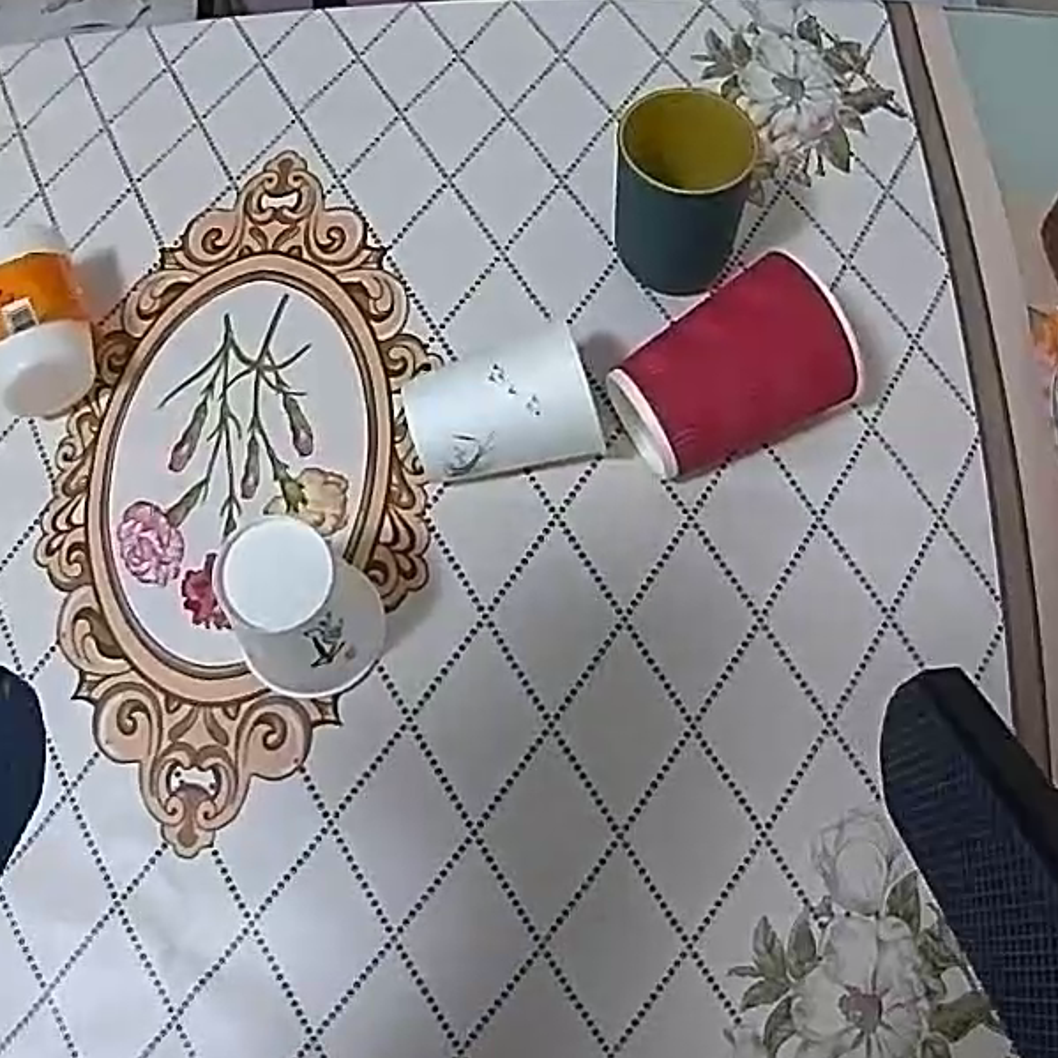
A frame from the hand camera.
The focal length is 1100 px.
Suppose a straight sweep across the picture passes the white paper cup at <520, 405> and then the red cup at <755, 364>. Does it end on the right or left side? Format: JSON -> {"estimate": "right"}
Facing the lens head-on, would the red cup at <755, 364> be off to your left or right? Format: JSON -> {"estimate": "left"}
